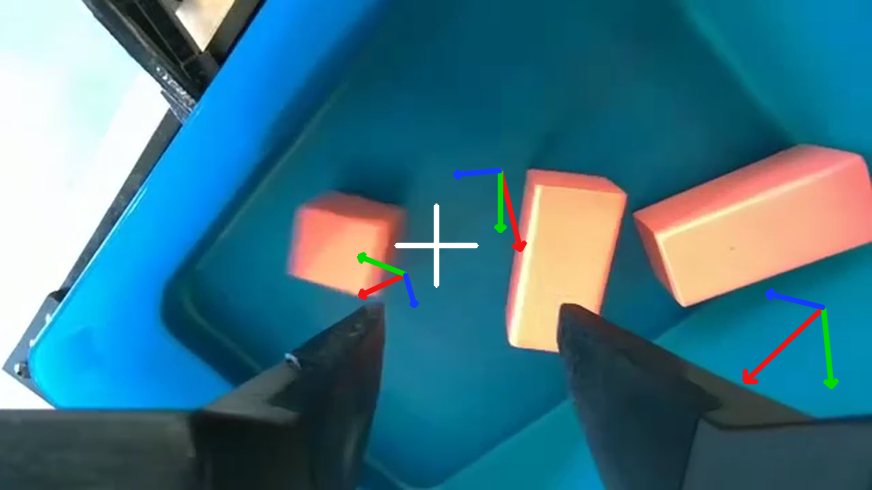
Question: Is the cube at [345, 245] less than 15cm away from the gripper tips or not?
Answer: Yep.

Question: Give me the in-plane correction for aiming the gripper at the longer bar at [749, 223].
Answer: Right 8.9cm, then up 1.5cm.

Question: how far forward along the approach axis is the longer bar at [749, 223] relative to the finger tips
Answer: Roughly 3.8cm.

